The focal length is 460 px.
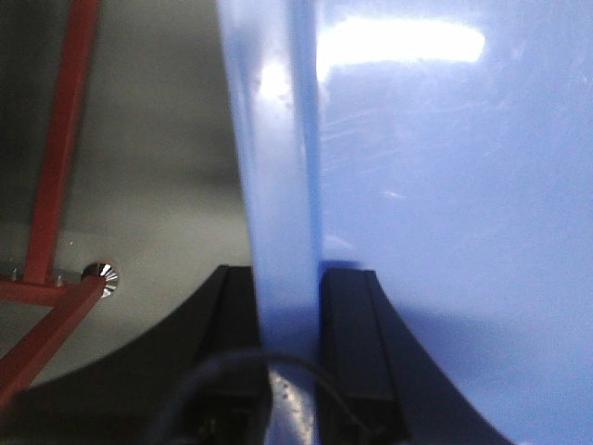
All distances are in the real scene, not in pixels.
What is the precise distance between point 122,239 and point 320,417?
94.3 cm

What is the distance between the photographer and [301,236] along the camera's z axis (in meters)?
0.095

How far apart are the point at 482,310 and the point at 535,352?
27mm

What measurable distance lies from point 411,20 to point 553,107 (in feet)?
0.150

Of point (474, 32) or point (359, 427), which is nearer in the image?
point (359, 427)

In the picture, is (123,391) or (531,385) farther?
(531,385)

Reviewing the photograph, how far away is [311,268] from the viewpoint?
0.097 meters

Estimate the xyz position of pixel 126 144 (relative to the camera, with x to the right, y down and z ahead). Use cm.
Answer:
(-33.1, -12.1, 95.7)

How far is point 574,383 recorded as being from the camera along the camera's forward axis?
0.153 metres

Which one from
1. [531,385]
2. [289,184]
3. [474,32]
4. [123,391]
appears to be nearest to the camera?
[123,391]

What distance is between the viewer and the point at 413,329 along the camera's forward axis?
143 mm

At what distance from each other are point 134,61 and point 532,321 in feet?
3.376

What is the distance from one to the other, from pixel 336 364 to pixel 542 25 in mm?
101

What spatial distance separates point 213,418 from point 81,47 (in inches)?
42.38

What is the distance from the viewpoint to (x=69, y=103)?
96.4cm

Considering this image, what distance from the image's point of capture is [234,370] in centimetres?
7.8

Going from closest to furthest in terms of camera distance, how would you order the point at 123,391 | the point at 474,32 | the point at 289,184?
the point at 123,391, the point at 289,184, the point at 474,32

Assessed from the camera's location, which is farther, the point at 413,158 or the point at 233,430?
the point at 413,158

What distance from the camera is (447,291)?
0.134 m

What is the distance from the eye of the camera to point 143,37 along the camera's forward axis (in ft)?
3.370

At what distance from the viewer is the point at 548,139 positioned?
4.99 inches

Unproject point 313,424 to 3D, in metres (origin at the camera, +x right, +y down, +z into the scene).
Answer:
(0.006, 0.049, 0.101)

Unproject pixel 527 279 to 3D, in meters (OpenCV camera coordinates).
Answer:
(0.071, 0.023, 0.136)
